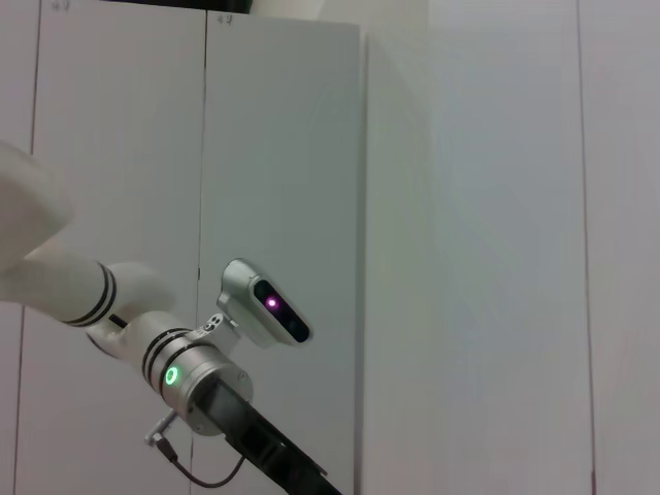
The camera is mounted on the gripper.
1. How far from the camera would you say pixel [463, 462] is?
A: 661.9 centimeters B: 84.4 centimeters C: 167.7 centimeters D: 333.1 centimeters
B: 84.4 centimeters
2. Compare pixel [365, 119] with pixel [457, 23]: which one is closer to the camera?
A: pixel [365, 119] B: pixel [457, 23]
B: pixel [457, 23]
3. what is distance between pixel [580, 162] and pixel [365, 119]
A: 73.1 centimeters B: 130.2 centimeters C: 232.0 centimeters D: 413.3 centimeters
A: 73.1 centimeters
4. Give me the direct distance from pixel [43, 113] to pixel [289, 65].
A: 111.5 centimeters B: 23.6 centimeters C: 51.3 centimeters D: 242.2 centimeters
C: 51.3 centimeters
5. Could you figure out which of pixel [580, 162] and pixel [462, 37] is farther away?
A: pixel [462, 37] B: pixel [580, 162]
A: pixel [462, 37]
